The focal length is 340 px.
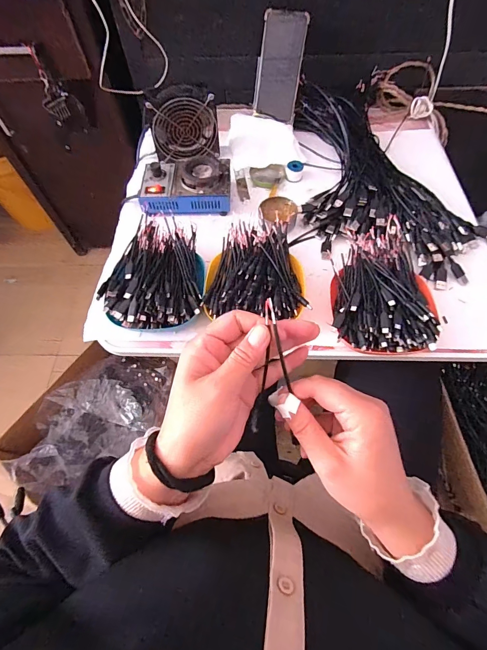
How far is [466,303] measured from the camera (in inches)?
18.90

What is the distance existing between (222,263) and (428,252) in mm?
306

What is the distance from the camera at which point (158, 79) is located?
683 millimetres

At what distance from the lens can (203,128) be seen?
1.992 feet

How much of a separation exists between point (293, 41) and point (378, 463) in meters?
0.695

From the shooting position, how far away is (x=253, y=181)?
2.022 feet

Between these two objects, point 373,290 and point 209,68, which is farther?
point 209,68

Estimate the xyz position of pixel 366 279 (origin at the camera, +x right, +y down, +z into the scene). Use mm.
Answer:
(162, -60, 444)

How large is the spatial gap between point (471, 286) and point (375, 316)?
0.195m

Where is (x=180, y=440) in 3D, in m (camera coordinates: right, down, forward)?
(-0.044, 0.081, 0.235)

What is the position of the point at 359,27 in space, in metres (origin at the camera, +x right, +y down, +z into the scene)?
(0.215, -0.548, 0.618)

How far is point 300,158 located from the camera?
2.051 ft

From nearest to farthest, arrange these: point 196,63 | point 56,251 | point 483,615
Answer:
1. point 483,615
2. point 196,63
3. point 56,251

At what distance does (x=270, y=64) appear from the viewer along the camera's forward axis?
62.8 cm

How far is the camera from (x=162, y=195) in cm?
54.7

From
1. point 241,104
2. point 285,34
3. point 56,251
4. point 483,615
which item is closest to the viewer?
point 483,615

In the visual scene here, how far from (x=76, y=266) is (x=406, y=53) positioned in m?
1.103

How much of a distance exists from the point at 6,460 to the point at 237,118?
804mm

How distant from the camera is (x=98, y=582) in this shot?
24.0 cm

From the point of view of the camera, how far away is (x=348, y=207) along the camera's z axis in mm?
530

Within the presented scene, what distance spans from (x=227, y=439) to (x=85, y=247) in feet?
3.509
